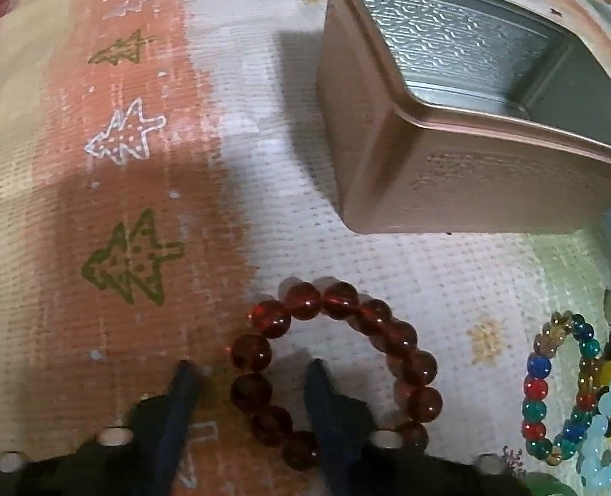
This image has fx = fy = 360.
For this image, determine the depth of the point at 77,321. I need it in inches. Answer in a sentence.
From the viewpoint of this photo, the point at 77,321 is 4.5 in away.
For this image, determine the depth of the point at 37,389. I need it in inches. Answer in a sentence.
From the viewpoint of this photo, the point at 37,389 is 4.0 in away.
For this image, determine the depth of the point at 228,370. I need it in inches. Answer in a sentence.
From the viewpoint of this photo, the point at 228,370 is 4.5 in away.
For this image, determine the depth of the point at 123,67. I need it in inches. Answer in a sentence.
From the viewpoint of this photo, the point at 123,67 is 6.7 in away.
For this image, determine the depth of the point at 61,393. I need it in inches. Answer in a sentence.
From the viewpoint of this photo, the point at 61,393 is 4.0 in away.
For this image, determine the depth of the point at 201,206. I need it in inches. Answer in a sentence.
From the viewpoint of this photo, the point at 201,206 is 5.5 in away.
